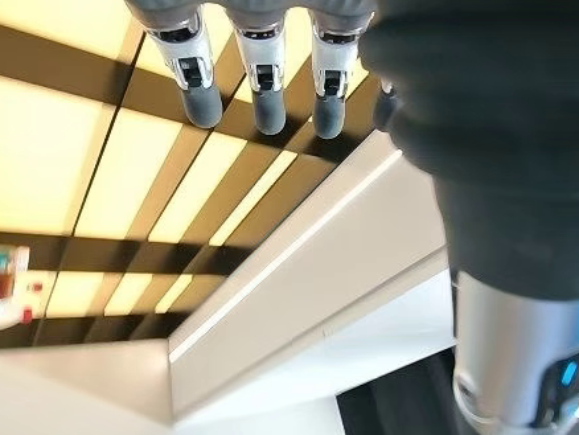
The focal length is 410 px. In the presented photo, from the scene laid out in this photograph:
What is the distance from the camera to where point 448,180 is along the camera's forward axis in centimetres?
7.0

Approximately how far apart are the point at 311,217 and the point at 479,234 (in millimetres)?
794

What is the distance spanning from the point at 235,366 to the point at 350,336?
0.36 meters

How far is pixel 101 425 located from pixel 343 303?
878mm

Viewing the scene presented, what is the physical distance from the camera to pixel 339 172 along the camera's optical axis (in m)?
0.81

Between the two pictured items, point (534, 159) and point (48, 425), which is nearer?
point (534, 159)

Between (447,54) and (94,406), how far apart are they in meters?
1.42

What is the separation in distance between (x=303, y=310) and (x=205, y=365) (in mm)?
460

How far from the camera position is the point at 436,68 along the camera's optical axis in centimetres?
6.0

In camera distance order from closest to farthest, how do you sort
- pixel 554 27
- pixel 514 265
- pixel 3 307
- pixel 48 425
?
1. pixel 554 27
2. pixel 514 265
3. pixel 3 307
4. pixel 48 425

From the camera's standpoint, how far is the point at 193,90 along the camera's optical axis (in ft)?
0.51

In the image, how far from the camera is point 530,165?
5.9 cm

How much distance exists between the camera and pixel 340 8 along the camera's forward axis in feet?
0.32

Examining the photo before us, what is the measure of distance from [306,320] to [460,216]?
80.0cm

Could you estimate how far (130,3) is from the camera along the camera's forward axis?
99 millimetres

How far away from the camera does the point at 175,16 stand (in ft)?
0.34

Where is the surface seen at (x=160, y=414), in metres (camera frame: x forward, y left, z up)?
(1.291, 0.392, -0.602)

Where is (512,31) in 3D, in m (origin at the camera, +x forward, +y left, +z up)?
(0.052, -0.028, 0.024)

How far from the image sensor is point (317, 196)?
0.86m

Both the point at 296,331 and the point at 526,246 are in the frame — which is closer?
the point at 526,246

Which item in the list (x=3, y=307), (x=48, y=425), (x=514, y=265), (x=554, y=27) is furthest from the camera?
(x=48, y=425)

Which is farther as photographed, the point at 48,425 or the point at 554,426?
the point at 48,425

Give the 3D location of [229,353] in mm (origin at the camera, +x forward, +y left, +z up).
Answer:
(1071, 153, -348)
